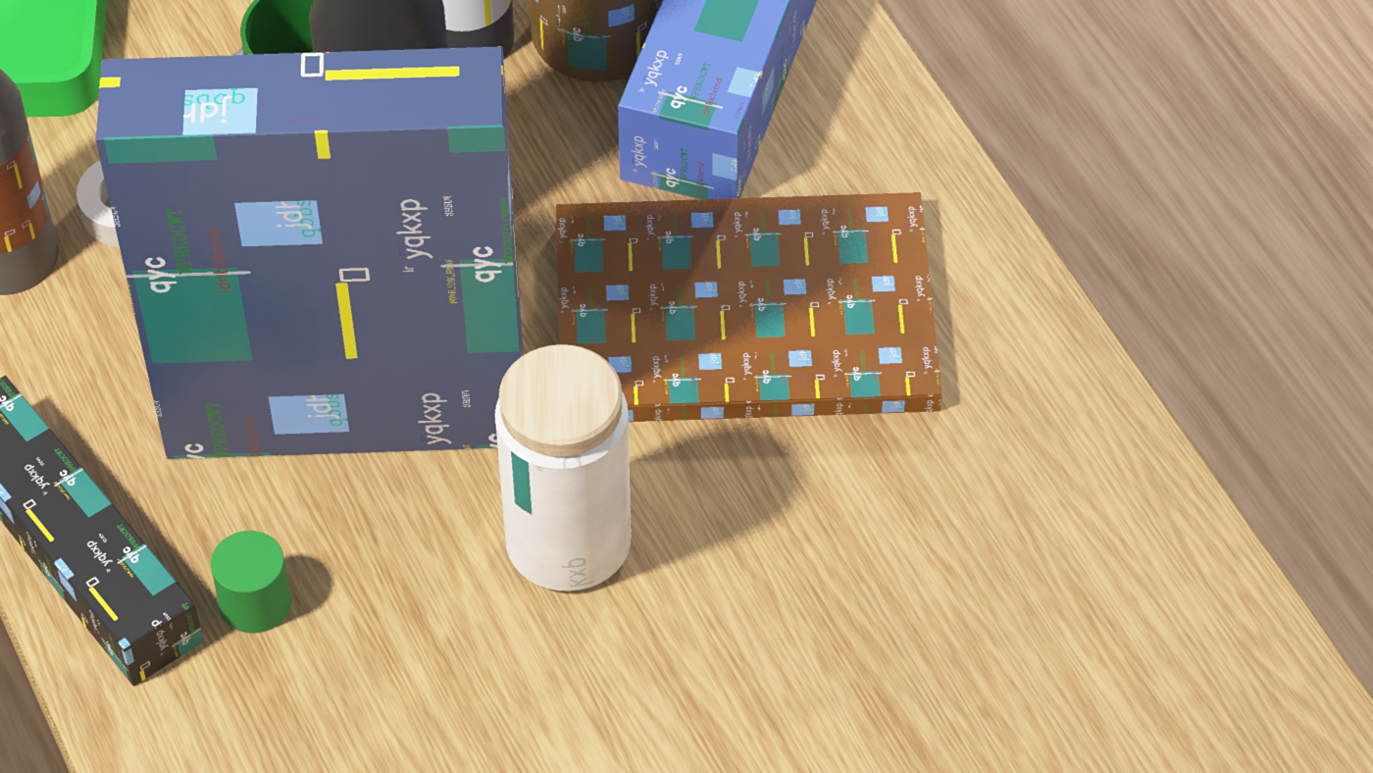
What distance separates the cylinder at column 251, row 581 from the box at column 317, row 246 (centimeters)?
19

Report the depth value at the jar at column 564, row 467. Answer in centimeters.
179

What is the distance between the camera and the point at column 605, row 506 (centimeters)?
184

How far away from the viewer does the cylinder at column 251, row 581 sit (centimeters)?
185

